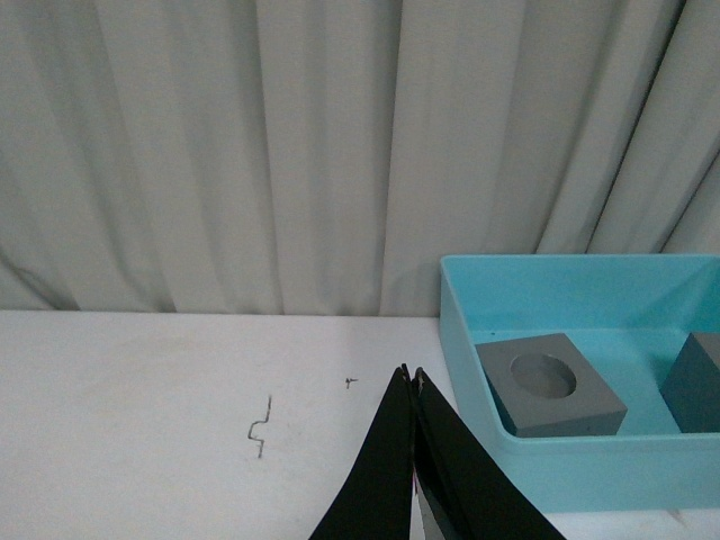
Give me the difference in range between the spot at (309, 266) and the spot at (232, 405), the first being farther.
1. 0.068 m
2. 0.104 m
1
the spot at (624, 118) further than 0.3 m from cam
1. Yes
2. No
1
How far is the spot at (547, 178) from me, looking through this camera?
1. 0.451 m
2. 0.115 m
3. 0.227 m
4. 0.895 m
1
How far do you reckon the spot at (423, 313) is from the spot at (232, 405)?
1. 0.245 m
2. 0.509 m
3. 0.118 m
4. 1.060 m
1
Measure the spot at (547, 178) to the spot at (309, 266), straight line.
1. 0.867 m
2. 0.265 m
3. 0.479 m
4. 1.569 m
2
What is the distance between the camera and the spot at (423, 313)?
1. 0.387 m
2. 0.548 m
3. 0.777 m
2
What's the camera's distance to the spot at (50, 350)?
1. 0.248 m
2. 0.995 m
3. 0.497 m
3
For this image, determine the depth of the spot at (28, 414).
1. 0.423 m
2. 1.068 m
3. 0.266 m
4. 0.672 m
1
